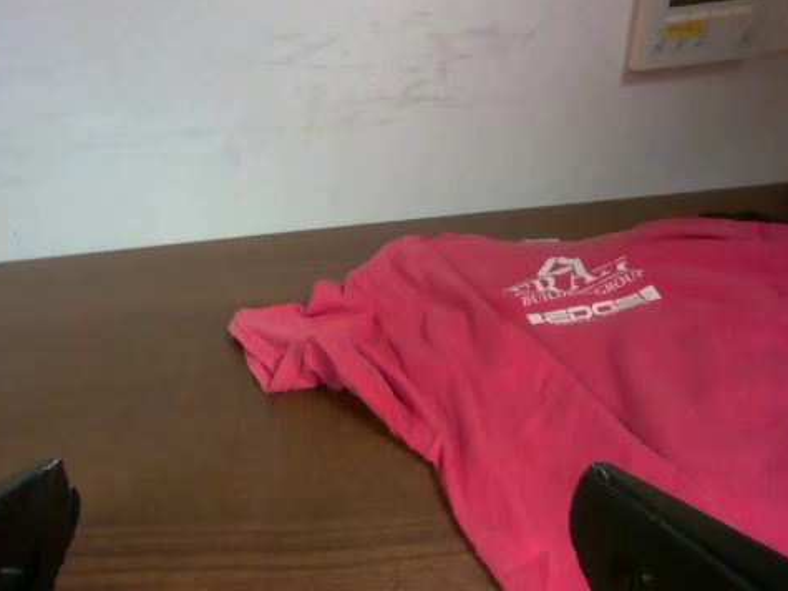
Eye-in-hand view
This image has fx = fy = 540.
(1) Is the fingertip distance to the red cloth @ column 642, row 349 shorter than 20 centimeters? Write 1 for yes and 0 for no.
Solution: 0
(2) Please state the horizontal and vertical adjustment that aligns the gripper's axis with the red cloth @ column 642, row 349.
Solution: right: 21.7 centimeters; down: 11.6 centimeters
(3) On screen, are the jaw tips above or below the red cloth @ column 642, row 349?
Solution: below
